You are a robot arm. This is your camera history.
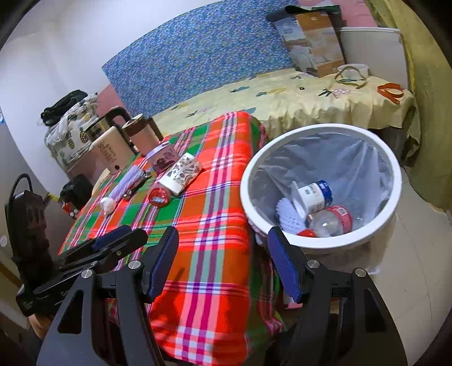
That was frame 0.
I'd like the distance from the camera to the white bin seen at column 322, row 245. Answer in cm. 13.6
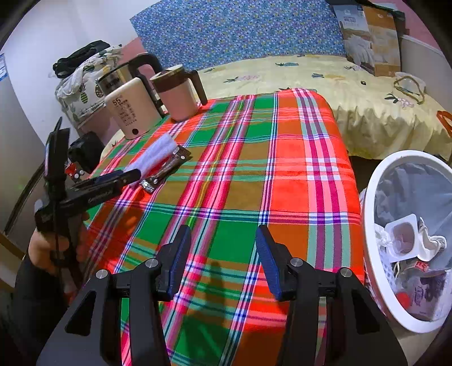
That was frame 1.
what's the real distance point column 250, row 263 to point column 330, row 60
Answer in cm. 139.9
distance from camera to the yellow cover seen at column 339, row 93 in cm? 45.0
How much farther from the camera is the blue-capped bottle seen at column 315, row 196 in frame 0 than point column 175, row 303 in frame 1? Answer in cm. 11.7
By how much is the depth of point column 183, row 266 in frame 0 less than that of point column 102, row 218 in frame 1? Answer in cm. 5.3
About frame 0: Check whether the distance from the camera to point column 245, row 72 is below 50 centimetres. no
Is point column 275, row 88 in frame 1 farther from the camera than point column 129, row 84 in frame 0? no
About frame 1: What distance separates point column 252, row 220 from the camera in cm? 17.4
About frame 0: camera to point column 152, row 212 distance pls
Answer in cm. 30.8
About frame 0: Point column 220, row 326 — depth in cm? 13.1
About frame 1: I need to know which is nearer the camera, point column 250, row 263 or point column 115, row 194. point column 250, row 263
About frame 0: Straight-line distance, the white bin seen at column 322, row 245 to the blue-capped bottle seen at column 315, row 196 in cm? 13.5
